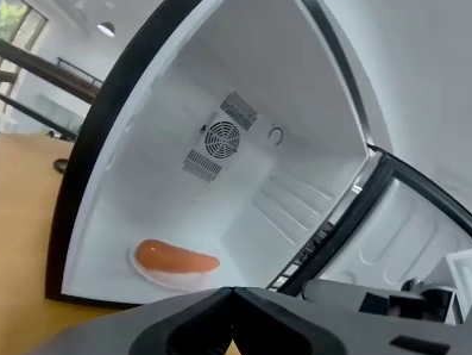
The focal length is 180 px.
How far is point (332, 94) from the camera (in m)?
0.233
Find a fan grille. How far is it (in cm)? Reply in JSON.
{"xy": [222, 137], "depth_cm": 39.6}
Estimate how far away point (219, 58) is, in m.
0.295
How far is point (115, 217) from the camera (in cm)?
34.7
